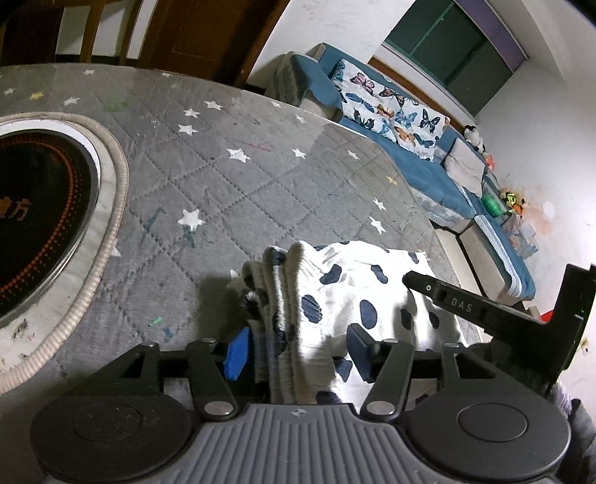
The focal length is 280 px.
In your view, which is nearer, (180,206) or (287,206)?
(180,206)

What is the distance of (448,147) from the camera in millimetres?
2201

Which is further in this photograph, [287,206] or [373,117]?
[373,117]

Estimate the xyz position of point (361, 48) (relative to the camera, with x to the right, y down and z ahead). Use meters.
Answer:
(0.463, -1.609, 1.597)

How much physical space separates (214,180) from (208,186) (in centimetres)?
1.5

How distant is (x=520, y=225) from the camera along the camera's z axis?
2.006 meters

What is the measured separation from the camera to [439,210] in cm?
190.3

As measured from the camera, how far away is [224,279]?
19.9cm

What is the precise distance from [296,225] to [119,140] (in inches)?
8.71

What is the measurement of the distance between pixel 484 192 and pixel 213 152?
297.9 cm

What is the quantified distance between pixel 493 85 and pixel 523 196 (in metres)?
1.504

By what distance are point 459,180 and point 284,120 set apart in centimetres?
241.2

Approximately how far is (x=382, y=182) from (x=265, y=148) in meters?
0.227

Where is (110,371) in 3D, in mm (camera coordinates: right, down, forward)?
(-58, 34, 66)

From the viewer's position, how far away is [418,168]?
1.783 meters

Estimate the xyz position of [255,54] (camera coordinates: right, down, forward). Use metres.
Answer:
(-0.318, -1.494, 1.565)

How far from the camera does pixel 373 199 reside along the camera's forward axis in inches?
16.05

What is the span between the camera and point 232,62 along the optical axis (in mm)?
1730

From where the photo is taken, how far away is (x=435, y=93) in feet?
7.340

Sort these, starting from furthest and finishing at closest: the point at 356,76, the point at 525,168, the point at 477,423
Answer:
1. the point at 525,168
2. the point at 356,76
3. the point at 477,423

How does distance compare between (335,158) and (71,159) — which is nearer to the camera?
(71,159)

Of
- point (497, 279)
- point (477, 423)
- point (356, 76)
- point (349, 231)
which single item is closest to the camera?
point (477, 423)

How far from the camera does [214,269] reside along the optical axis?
0.653ft
